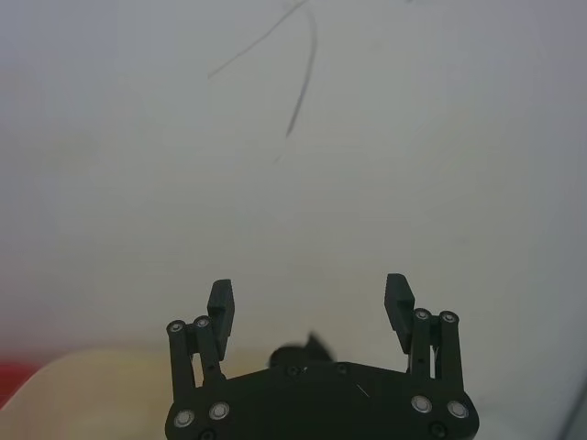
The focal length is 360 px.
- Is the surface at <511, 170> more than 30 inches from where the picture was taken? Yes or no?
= No
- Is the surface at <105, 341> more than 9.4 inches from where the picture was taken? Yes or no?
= Yes
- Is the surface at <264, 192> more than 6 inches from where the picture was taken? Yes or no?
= Yes
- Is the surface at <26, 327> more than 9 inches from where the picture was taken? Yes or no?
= Yes
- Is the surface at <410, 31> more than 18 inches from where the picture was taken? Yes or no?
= No
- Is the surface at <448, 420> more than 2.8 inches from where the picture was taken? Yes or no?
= Yes
